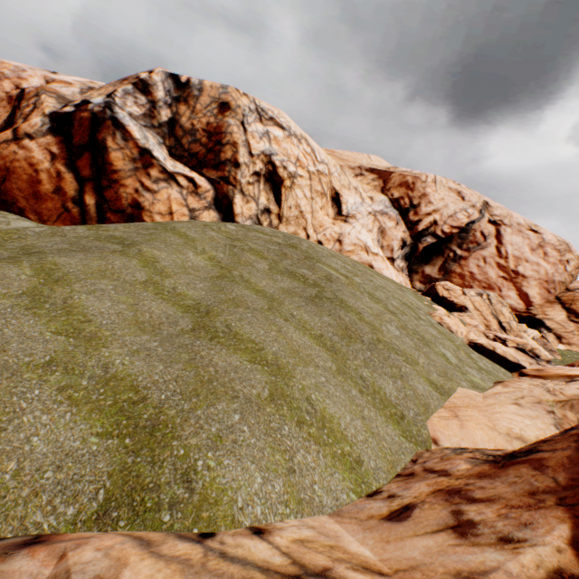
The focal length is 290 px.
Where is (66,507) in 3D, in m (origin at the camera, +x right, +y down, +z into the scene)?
(-2.74, 2.67, 3.56)

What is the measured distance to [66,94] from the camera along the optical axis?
21344mm

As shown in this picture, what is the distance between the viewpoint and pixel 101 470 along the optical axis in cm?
395

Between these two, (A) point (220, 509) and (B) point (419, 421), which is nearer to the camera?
(A) point (220, 509)

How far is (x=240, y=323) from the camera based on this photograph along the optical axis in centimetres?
862

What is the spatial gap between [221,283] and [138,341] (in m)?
4.85

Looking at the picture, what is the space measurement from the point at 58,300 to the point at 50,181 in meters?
17.5

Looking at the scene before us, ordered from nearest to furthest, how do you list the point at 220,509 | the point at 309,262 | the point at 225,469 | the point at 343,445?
the point at 220,509 < the point at 225,469 < the point at 343,445 < the point at 309,262

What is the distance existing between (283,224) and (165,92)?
13.5m

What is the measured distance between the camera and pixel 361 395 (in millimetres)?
7891

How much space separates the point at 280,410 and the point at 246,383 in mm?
917

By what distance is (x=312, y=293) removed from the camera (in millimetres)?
12891

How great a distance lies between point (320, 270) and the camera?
15.6m

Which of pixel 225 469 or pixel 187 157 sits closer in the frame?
pixel 225 469

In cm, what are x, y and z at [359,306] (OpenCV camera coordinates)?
(319, 76, 1316)

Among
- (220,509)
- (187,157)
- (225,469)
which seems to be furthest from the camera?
(187,157)

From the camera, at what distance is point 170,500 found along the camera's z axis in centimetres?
365

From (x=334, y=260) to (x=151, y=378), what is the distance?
14.5 m

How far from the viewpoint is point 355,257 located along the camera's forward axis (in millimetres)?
28969

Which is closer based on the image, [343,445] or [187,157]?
[343,445]

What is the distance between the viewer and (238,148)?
71.6 feet

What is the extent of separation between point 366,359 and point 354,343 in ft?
2.48

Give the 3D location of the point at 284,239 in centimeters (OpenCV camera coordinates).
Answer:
(-34, -344, 1984)
